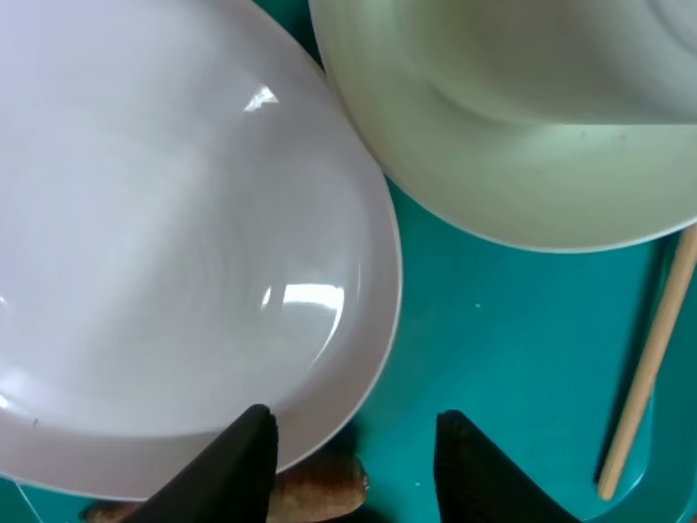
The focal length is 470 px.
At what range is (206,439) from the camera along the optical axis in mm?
183

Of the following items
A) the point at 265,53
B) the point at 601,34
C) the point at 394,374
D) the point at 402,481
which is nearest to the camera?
the point at 601,34

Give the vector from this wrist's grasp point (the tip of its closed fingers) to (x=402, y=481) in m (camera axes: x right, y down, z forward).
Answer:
(0.023, 0.064, 0.113)

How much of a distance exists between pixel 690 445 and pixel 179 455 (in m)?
0.20

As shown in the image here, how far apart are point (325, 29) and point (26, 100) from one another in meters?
0.10

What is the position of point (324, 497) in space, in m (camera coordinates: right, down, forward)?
(-0.009, 0.089, 0.177)

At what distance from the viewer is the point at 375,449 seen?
0.656 ft

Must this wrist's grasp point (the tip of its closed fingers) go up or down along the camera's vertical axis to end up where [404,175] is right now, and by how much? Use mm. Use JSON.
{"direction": "up", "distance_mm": 53}

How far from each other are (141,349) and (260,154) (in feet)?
0.28

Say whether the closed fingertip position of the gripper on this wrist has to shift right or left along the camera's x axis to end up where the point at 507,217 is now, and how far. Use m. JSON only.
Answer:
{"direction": "right", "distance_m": 0.040}

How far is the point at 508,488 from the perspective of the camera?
0.203ft

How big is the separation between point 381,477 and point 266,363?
81mm

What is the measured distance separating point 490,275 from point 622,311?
5.3cm

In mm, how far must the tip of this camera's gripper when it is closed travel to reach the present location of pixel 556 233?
68

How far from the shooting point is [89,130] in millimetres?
141

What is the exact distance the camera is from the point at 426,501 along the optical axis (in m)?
0.21

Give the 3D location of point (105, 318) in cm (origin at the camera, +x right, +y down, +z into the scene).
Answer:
(-8.5, 2.0, 16.7)

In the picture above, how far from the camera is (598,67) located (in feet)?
0.21

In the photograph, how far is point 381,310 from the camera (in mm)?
150

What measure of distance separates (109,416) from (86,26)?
0.449ft

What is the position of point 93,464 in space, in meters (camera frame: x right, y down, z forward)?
(-0.098, 0.078, 0.182)

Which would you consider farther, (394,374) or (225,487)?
(394,374)

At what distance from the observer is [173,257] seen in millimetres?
158

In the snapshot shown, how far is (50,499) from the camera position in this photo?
8.31 inches

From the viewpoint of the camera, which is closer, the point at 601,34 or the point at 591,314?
the point at 601,34

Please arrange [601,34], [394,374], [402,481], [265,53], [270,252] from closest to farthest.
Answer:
[601,34], [265,53], [270,252], [394,374], [402,481]

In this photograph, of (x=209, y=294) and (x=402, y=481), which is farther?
(x=402, y=481)
